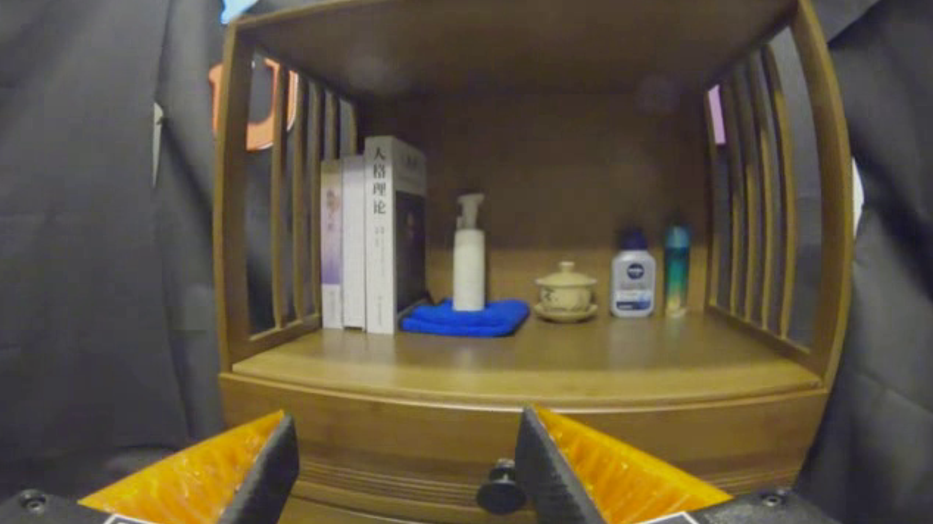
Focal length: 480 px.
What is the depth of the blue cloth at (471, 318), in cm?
58.7
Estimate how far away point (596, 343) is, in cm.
47.9
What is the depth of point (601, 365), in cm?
40.4
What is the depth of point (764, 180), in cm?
40.5
